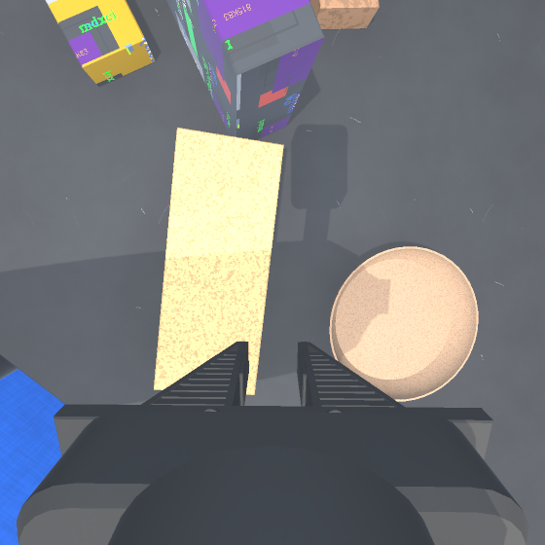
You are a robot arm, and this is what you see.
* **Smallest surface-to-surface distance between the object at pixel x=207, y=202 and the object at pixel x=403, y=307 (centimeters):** 4.7
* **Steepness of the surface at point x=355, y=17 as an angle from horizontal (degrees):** 90
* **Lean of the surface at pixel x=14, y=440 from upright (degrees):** 0
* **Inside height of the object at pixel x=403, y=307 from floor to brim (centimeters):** 1.5
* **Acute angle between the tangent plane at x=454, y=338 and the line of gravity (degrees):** 37
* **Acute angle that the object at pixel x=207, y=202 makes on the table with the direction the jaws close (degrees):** 84
